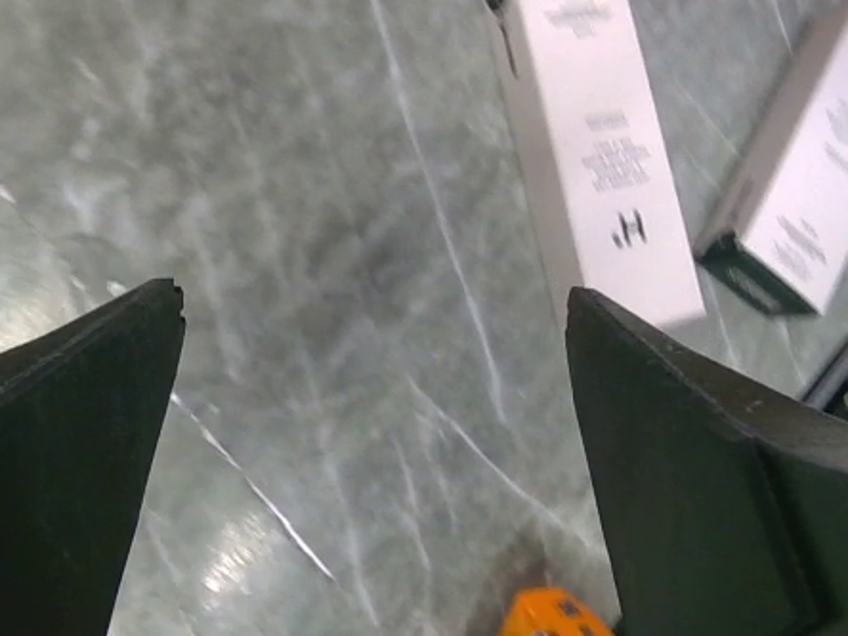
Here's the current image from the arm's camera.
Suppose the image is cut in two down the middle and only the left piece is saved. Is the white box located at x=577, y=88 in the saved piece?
no
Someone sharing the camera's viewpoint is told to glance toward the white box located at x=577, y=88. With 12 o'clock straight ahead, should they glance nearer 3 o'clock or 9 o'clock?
3 o'clock
